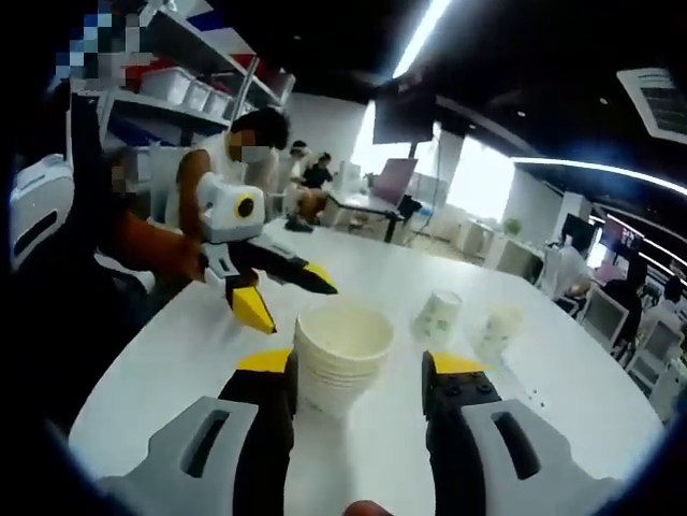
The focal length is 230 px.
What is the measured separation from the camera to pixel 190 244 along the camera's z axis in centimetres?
23.8

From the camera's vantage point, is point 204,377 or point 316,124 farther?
point 316,124

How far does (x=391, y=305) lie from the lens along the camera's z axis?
0.442m

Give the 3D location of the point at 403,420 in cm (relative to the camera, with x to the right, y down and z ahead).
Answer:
(5.1, 19.1, 19.8)

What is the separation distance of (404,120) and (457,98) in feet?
11.281

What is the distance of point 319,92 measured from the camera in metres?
4.197

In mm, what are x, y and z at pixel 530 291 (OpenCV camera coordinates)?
(759, 186, 771)

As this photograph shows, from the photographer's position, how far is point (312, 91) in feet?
13.722

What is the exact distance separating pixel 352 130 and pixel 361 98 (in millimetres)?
794

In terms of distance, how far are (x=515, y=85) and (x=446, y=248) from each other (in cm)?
346.8

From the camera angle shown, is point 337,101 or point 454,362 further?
point 337,101

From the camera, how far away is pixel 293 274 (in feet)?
0.823

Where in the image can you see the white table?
(173, 366)

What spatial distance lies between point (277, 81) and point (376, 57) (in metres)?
1.485

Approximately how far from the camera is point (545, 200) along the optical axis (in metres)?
4.824

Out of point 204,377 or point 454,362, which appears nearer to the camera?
point 454,362

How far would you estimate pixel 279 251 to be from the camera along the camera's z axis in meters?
0.263

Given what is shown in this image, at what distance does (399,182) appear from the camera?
967 mm
